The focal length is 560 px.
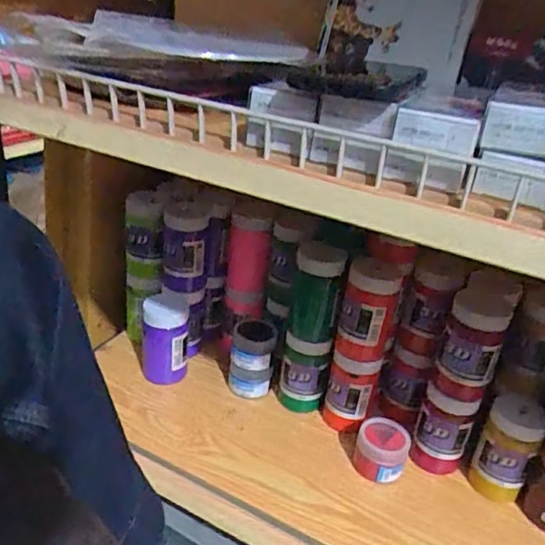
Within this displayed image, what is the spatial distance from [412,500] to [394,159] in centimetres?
42.5

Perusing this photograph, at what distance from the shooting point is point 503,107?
0.35m

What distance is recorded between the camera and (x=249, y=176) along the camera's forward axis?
439 millimetres

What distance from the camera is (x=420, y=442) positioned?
2.169ft

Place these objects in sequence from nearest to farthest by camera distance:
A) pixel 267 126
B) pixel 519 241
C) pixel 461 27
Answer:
pixel 519 241 < pixel 267 126 < pixel 461 27

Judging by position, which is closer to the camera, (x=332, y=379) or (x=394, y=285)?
(x=394, y=285)

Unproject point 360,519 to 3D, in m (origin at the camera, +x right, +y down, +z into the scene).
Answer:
(0.096, 0.271, 0.609)

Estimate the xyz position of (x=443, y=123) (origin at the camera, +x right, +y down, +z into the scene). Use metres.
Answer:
(0.112, -0.098, 0.364)

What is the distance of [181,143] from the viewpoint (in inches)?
18.56

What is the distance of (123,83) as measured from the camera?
472 mm

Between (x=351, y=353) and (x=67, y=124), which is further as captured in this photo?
(x=351, y=353)

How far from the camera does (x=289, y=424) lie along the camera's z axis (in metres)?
0.73

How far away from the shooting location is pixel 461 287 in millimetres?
637

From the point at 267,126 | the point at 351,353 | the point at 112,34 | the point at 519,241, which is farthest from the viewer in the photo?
the point at 351,353

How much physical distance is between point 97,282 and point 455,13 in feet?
2.18

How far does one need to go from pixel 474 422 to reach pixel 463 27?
0.42 metres

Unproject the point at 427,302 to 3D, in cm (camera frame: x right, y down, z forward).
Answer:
(18.3, 3.6, 65.6)

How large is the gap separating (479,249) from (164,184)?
1.751ft

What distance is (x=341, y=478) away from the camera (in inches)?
25.53

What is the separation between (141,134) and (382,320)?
34.2 centimetres

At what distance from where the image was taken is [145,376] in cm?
77.7

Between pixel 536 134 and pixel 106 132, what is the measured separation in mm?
340
